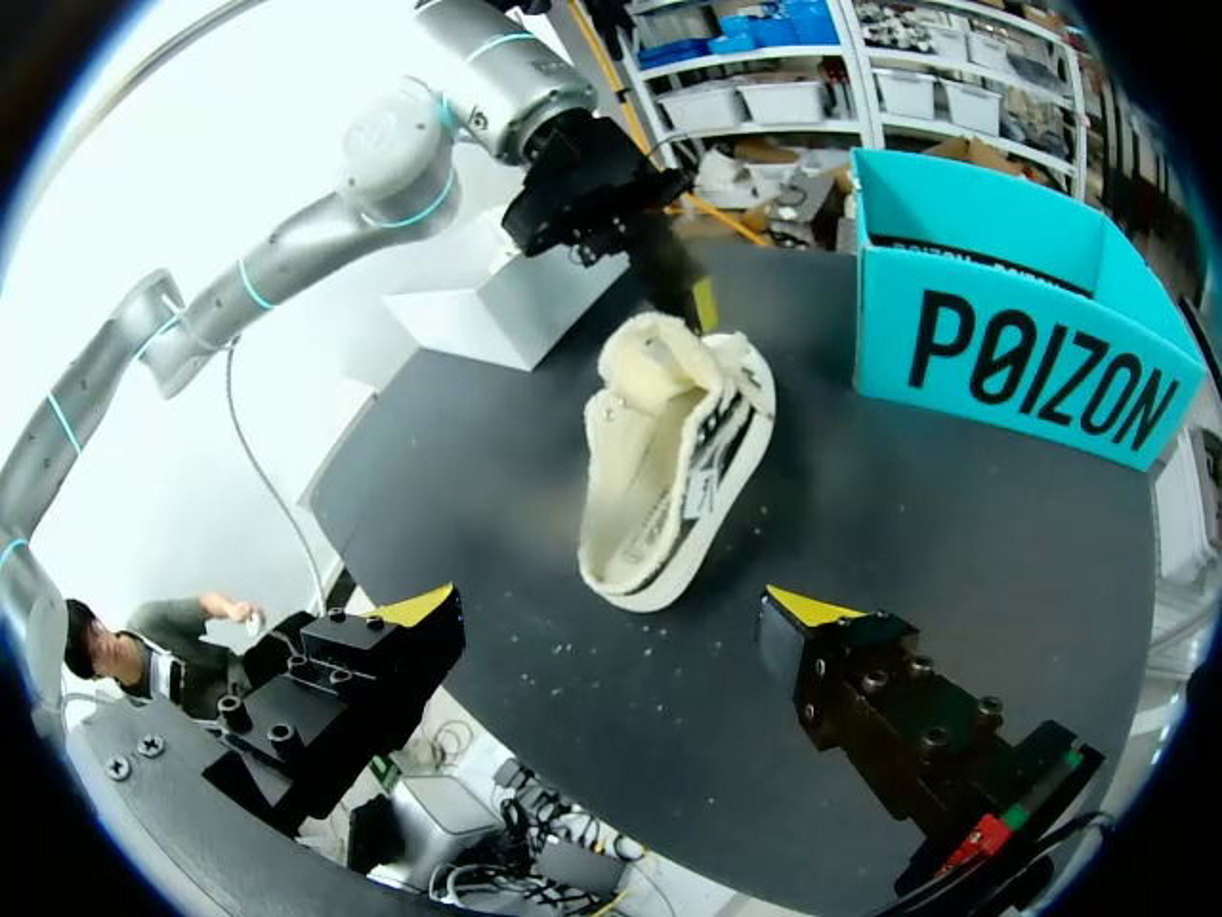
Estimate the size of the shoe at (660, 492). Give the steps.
True span ≈ 19.9 cm
Edges: (631, 609), (699, 337)
Span in pixels = sqrt((699 - 631)^2 + (609 - 337)^2) = 280 px
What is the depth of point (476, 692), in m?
0.297
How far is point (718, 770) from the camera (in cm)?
20.2
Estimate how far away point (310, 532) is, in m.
1.324
